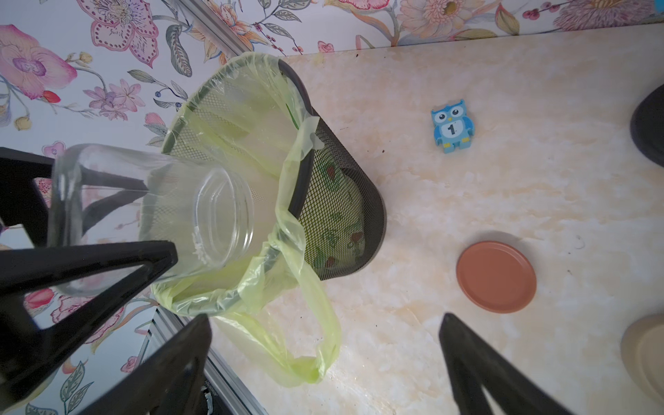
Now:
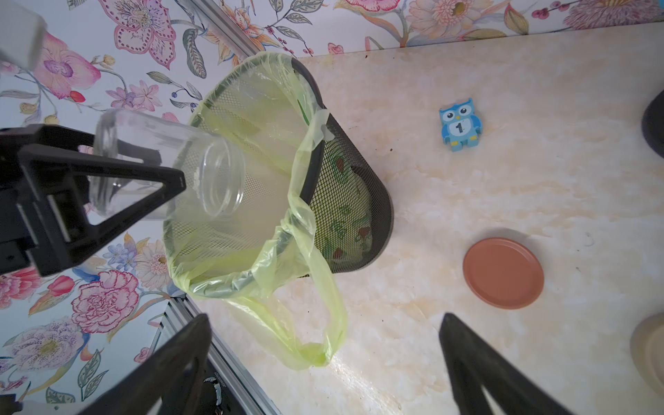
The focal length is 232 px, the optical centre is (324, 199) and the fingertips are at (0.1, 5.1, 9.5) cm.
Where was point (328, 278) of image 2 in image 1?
[319, 292]
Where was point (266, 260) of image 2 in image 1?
[253, 278]
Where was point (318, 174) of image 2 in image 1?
[307, 185]
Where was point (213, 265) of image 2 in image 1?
[196, 280]
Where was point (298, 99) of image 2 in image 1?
[286, 103]
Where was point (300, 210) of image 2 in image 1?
[288, 225]
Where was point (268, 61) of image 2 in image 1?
[253, 62]
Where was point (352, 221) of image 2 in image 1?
[343, 227]
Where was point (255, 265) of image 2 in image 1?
[241, 284]
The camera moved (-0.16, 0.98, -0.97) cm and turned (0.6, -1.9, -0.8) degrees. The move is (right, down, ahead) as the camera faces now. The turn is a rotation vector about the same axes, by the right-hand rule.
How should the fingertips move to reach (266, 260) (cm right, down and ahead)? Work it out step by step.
In image 1: (253, 278)
Lens distortion: small
Without the rotation = (253, 278) rotated by (-0.6, 1.9, 0.8) degrees = (260, 279)
Parallax in y = 279 − 260 = 19 px
Pixels from centre = 279 − 199 = 80 px
Depth = (focal length × move down − pixels from centre × move ahead) ÷ parallax = (232 × 0.98 − 80 × (-0.97)) ÷ 19 = (227.36 − (-77.6)) ÷ 19 = 304.96 ÷ 19 = 16.1 cm
Right of the camera ≈ -4.0 cm
Down from the camera ≈ 4.0 cm
From the fingertips = (right, down, depth) − fingertips = (-4.0, 4.0, 16.1) − (0.1, 5.1, 9.5) = (-4.1, -1.1, 6.6) cm
Would closing now pinch that exact spot? no
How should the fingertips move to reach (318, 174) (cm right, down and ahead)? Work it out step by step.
In image 1: (307, 185)
Lens distortion: small, but non-square pixels can throw off triangulation
Depth ≈ 17.1 cm
Right of the camera = (x − centre x) × depth ÷ focal length = (318 − 324) × 17.1 ÷ 232 = -0.4 cm
Down from the camera = (y − centre y) × depth ÷ focal length = (174 − 199) × 17.1 ÷ 232 = -1.8 cm
From the fingertips = (right, down, depth) − fingertips = (-0.4, -1.8, 17.1) − (0.1, 5.1, 9.5) = (-0.5, -6.9, 7.6) cm
Would closing now pinch that exact spot? no
